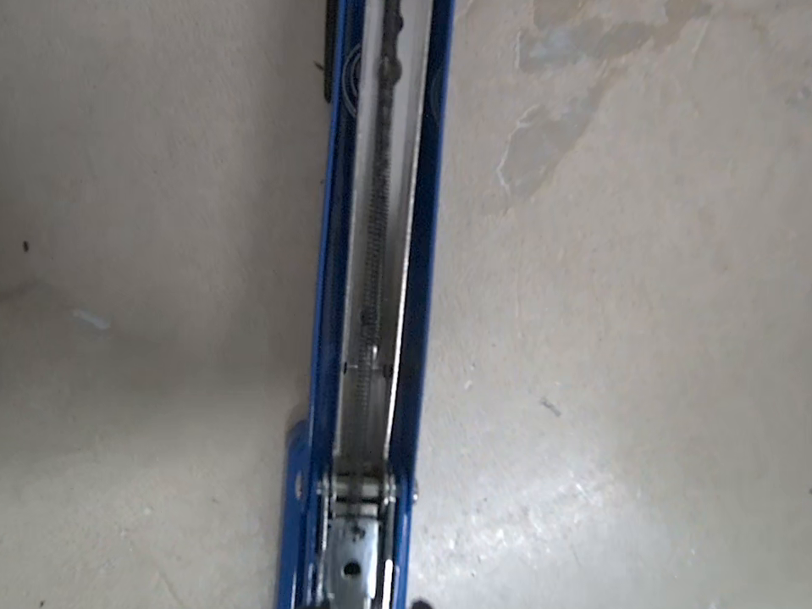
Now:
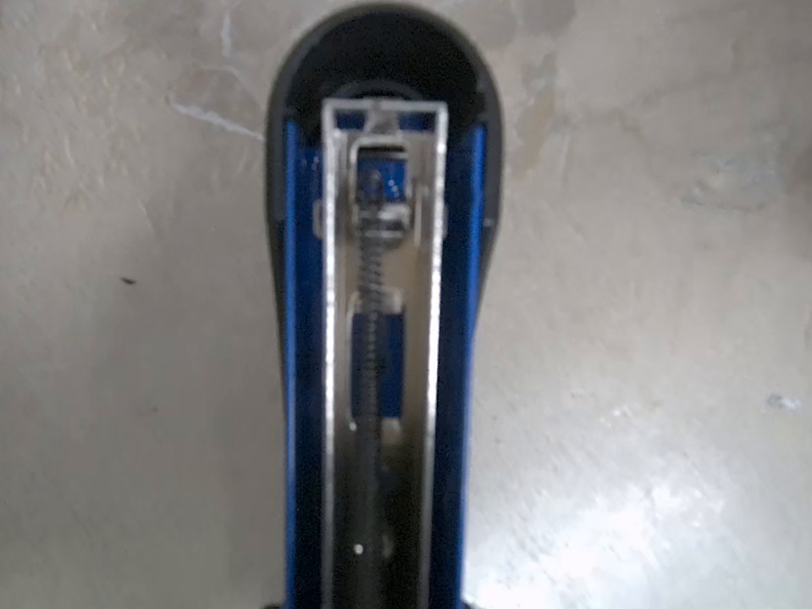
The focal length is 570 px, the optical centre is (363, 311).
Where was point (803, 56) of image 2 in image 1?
out of view
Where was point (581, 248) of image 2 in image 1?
[694, 123]
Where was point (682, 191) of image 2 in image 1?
[787, 93]
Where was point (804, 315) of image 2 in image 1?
out of view
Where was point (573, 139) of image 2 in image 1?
[709, 27]
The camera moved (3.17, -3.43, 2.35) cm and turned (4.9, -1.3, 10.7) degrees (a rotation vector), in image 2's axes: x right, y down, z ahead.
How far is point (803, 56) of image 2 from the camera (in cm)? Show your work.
Same point in image 1: out of view, so can't triangulate
Estimated depth ≈ 12.2 cm
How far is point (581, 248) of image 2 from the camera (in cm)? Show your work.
Same point in image 1: (694, 123)
Lens distortion: small, but non-square pixels can throw off triangulation
Estimated depth ≈ 12.1 cm
